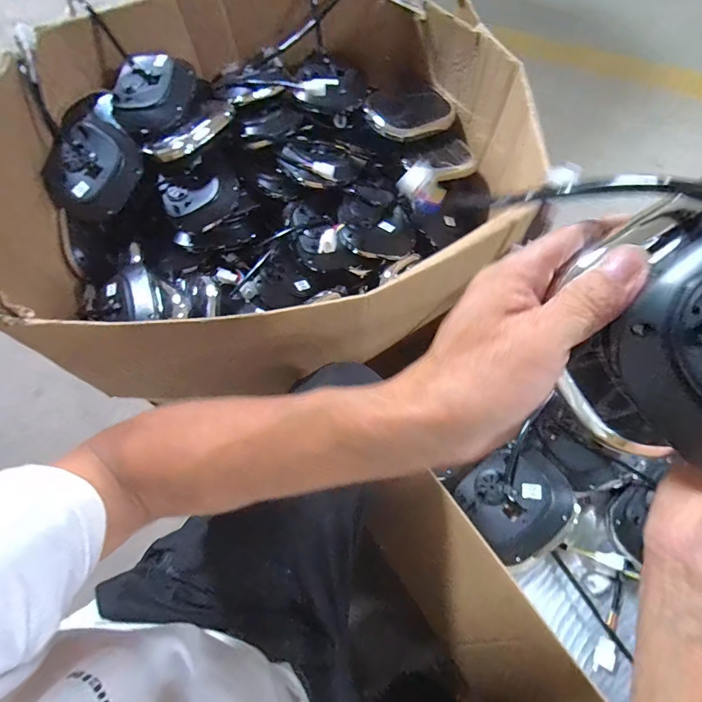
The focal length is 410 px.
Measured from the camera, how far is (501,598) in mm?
421

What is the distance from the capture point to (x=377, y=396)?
0.204 m

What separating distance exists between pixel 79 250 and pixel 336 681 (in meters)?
0.672

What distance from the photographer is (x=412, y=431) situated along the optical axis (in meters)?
0.187

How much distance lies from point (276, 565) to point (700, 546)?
13.40 inches

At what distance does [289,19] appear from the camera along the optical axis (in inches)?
23.80

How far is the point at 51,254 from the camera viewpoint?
0.624 metres

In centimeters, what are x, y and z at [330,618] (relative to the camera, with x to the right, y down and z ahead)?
(-2.0, 26.7, 40.6)

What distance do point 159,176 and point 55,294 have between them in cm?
24.7

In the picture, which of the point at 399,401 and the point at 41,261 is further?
the point at 41,261

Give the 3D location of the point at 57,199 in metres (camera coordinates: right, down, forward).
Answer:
(-0.435, -0.225, 0.603)

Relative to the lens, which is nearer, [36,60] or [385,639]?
[36,60]

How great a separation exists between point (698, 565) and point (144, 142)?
73.2 cm

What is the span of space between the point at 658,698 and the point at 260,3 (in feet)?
2.703

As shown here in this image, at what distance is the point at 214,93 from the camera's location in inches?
24.77

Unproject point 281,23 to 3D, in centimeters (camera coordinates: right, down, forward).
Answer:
(-10.4, -49.1, 61.2)

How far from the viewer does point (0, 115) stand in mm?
497

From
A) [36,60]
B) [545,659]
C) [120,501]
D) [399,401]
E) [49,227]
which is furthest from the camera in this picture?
[49,227]

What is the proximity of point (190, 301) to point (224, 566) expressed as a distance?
339 millimetres

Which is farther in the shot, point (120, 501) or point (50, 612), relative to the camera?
point (120, 501)

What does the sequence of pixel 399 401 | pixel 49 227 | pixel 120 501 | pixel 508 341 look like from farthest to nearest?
pixel 49 227 → pixel 120 501 → pixel 399 401 → pixel 508 341

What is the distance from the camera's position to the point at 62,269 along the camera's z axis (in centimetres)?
64.3

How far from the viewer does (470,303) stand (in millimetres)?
187
